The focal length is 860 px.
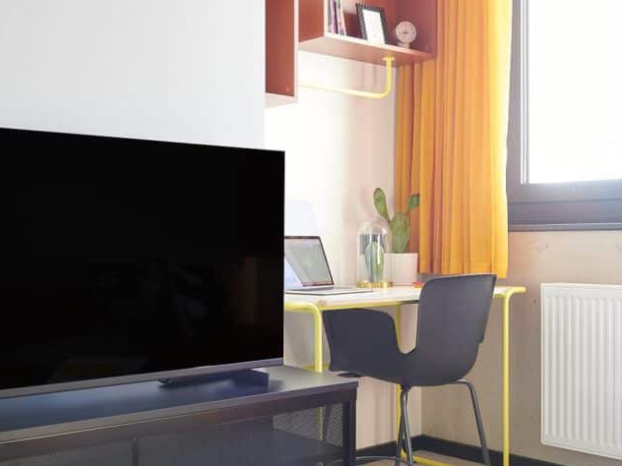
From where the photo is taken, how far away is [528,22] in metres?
3.41

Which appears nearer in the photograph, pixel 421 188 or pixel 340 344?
pixel 340 344

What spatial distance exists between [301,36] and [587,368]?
5.16 feet

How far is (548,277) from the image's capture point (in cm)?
321

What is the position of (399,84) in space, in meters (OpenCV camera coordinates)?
(0.38, -0.63, 3.67)

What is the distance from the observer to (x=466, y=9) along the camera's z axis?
11.1ft

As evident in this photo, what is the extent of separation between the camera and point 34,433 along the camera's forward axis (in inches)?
66.4

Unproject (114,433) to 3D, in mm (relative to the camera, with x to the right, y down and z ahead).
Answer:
(-400, 411, 1789)

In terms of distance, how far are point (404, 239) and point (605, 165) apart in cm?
83

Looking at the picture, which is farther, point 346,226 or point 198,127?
point 346,226

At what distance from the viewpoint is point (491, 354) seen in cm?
344

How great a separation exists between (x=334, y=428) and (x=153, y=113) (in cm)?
95

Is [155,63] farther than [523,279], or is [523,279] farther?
[523,279]

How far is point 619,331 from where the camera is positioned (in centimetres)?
284

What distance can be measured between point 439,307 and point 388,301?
0.17 meters

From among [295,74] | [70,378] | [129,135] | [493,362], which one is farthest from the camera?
[493,362]

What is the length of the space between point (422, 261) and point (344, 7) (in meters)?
1.05

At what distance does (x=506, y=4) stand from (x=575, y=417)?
1574 millimetres

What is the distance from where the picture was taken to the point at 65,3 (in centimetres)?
221

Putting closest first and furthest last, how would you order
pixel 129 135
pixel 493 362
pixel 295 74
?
pixel 129 135 → pixel 295 74 → pixel 493 362

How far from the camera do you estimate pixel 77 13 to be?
2.22 metres

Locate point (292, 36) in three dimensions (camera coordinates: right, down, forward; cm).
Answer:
(-6, -65, 290)

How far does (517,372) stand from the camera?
3.32 m
